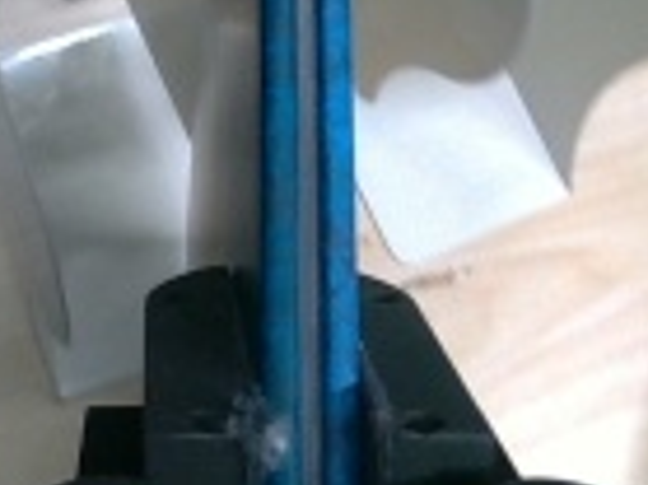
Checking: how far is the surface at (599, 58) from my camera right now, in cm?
39.7 centimeters.

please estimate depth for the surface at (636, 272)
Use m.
0.443 meters.

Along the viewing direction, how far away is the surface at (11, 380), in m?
0.355 meters.

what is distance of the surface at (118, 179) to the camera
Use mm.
384 millimeters.

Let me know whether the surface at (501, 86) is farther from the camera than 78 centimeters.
No.

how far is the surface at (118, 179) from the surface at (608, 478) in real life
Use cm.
22.6 centimeters.

